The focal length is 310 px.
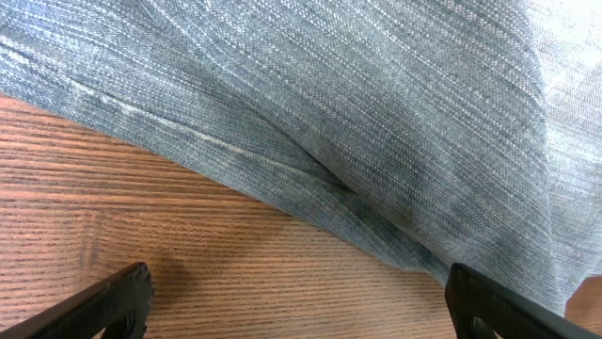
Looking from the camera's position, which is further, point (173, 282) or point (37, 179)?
point (173, 282)

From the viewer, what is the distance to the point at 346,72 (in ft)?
0.295

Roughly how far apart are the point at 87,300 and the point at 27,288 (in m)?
0.042

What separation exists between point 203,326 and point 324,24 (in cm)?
11.4

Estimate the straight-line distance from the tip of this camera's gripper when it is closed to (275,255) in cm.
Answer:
3.1

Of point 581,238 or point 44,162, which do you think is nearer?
point 44,162

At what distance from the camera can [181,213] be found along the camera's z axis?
10.7 cm

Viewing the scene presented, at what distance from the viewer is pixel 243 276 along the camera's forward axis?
0.395ft

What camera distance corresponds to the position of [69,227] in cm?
9.4

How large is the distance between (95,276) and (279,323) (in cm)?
7.3

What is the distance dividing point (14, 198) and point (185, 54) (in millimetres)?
65

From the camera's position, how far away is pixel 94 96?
81mm

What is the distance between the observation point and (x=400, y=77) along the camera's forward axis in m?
0.092

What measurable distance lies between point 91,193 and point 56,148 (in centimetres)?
1.6

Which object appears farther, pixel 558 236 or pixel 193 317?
pixel 558 236

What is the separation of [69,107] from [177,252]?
0.057 m

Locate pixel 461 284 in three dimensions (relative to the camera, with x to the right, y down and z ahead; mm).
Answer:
(46, 33, 87)

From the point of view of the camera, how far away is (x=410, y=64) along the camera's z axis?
9.2 cm

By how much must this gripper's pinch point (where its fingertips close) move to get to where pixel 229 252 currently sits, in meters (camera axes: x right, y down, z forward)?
(-0.027, -0.002, 0.022)

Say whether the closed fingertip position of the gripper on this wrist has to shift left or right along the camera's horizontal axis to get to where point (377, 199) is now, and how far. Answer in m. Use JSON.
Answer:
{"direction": "right", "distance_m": 0.028}

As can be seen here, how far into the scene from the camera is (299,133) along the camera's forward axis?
3.84 inches

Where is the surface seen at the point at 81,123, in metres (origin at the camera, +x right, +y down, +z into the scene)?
(-0.062, -0.013, 0.085)

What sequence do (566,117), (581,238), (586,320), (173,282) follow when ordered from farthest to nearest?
(586,320) > (581,238) > (566,117) > (173,282)

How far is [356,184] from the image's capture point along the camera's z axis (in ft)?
0.348

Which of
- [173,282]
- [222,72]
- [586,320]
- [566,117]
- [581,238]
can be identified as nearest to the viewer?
[222,72]

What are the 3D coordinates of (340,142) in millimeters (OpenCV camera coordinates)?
(12, -9, 98)

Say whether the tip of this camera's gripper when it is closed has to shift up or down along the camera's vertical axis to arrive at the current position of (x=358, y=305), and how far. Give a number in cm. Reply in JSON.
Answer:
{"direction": "down", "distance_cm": 3.2}
